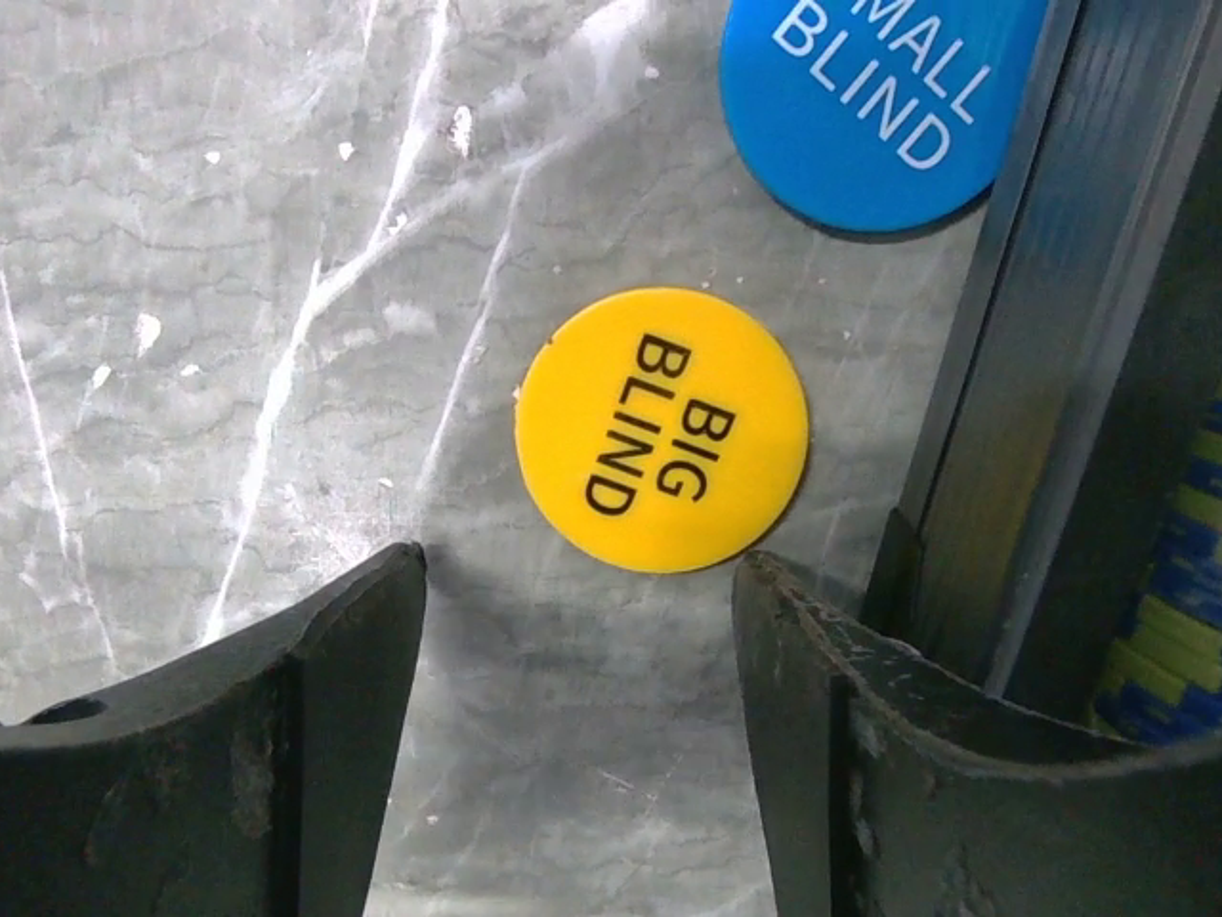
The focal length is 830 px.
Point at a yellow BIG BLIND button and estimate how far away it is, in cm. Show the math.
Location: (663, 405)
Edges: (516, 430), (808, 430)
Size in pixels = 808 - 516 = 292 px
Real size ~ 5.1 cm
Distance = focal length * real size / size in pixels = 830 * 5.1 / 292 = 14.5 cm
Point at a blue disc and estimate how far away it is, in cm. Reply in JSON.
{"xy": [871, 85], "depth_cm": 12.6}
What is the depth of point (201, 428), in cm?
15.2
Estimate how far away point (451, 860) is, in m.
0.173
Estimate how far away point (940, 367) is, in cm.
13.4
